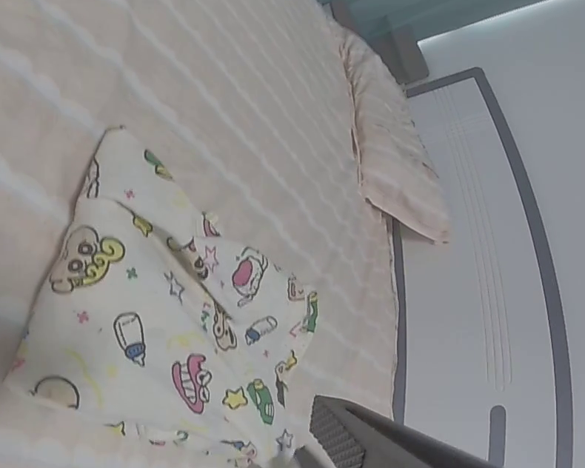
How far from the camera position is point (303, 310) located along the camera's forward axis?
0.411 metres

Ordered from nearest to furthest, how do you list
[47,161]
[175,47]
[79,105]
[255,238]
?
1. [47,161]
2. [79,105]
3. [175,47]
4. [255,238]

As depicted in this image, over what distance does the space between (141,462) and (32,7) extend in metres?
0.367

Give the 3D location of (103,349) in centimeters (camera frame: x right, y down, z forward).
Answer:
(-10.7, 7.1, 20.3)

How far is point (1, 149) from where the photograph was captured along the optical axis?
0.184 metres

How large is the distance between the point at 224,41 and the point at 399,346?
3.063 ft

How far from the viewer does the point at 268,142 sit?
0.552 m

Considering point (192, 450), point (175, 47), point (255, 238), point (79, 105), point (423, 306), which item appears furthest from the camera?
point (423, 306)

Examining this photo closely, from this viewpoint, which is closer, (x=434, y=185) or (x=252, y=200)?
(x=252, y=200)

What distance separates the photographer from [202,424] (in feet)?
0.860

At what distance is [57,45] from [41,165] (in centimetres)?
10.7

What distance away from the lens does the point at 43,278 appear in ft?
0.659

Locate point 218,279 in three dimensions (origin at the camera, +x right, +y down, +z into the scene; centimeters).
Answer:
(-5.9, 3.7, 31.2)

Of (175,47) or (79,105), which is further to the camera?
(175,47)

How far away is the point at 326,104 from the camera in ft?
2.946

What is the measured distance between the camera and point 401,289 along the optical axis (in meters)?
1.214

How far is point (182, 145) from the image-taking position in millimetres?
362

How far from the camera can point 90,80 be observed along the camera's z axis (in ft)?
0.861

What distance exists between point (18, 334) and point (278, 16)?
79.7 centimetres

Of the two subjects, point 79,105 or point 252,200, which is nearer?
point 79,105

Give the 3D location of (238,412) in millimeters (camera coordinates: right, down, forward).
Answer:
(-37, 149, 308)

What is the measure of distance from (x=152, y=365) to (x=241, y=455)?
153mm

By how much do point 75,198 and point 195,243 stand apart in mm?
100
